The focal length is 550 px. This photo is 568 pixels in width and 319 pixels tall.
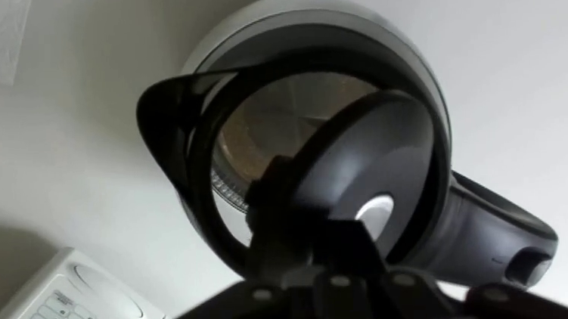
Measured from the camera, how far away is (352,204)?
188 millimetres

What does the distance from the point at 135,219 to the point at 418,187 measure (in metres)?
0.297

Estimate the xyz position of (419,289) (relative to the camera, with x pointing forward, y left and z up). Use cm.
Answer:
(12.6, -3.0, -2.9)

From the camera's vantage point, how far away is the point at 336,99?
0.747 feet

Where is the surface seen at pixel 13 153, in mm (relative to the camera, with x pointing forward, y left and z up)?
(437, 220, 6)

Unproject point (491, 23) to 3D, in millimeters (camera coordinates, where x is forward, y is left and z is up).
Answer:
(425, -149, 98)

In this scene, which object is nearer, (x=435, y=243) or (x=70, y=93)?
(x=435, y=243)

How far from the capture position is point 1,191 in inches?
17.47

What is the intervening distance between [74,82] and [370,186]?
31.3 centimetres

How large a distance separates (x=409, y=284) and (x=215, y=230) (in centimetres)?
11.8

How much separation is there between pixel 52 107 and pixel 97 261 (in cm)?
13.4

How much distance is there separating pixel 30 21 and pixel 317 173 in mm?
334

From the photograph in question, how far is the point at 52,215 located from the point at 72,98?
0.101 m

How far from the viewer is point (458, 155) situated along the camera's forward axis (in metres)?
0.446

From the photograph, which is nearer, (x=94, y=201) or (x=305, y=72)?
(x=305, y=72)

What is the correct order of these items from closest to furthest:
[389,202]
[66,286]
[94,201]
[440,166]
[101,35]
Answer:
[389,202]
[440,166]
[66,286]
[101,35]
[94,201]

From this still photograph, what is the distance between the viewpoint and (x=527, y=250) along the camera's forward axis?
0.254 m

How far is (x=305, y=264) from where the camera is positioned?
0.581 ft

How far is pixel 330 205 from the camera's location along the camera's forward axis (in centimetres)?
17.9

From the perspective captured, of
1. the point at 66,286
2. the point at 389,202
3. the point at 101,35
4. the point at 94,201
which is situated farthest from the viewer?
the point at 94,201

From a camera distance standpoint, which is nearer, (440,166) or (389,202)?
(389,202)

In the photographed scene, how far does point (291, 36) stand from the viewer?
230 millimetres

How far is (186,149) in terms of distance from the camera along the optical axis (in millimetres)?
227
